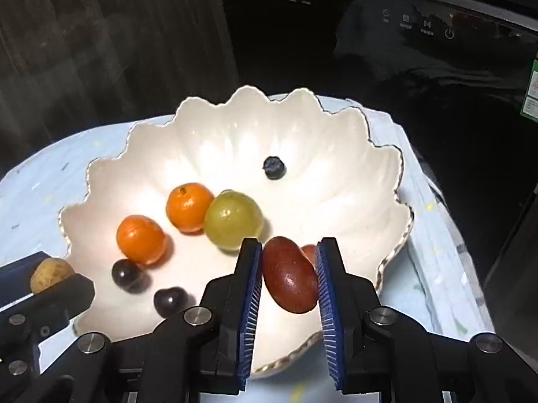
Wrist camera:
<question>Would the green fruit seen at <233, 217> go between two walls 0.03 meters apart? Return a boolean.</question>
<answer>False</answer>
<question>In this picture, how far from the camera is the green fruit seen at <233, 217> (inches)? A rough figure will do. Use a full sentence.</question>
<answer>From the lens, the green fruit seen at <233, 217> is about 10 inches away.</answer>
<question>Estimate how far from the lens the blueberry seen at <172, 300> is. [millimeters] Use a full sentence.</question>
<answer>The blueberry seen at <172, 300> has a depth from the camera of 234 millimeters.</answer>
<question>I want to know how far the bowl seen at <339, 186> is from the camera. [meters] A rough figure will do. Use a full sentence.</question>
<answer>Looking through the camera, the bowl seen at <339, 186> is about 0.30 meters away.</answer>
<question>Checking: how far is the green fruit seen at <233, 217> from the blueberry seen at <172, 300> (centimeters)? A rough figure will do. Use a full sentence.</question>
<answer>As the crow flies, the green fruit seen at <233, 217> to the blueberry seen at <172, 300> is 8 centimeters.</answer>
